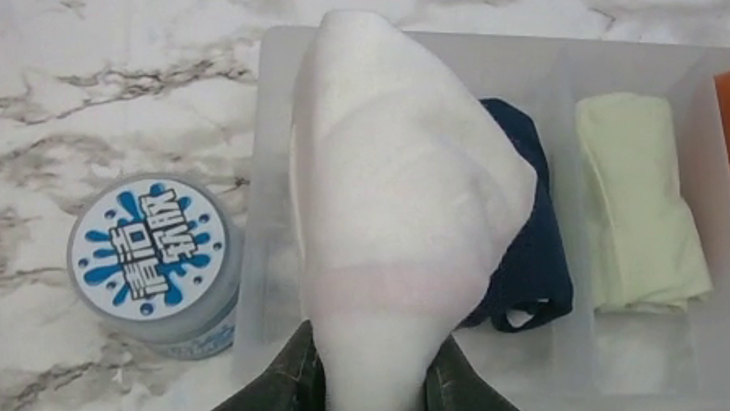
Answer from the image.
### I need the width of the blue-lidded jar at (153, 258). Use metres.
Best guess: 0.065 metres.

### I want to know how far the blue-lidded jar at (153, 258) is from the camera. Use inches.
It's 9.7 inches away.

